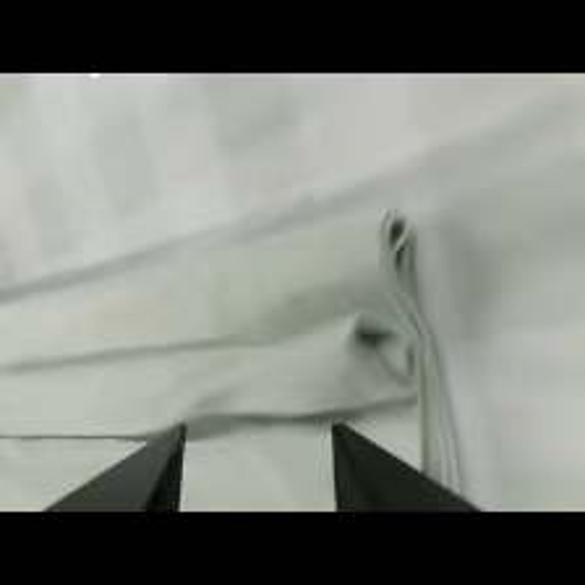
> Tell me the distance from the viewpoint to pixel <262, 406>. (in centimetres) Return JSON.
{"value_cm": 24.4}
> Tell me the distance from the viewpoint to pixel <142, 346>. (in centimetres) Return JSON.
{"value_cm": 29.8}
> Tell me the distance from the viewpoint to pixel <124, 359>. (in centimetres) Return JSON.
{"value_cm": 31.4}
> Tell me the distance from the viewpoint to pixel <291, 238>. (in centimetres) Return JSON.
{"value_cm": 21.5}
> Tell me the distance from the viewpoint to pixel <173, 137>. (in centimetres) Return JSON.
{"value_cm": 24.0}
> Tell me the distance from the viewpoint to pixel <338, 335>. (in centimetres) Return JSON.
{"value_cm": 21.1}
